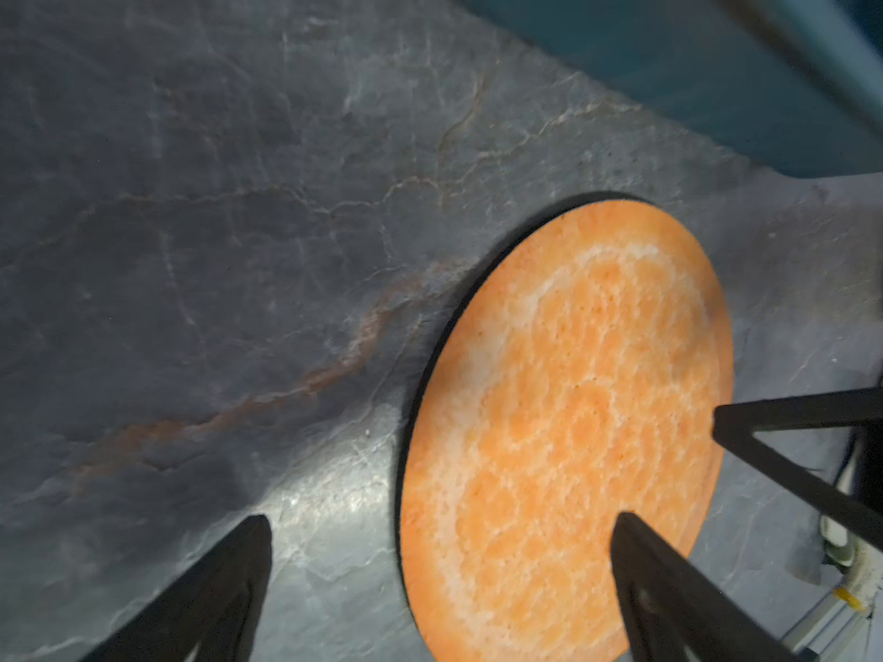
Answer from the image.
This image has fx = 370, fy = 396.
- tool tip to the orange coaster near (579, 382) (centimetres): 9.3
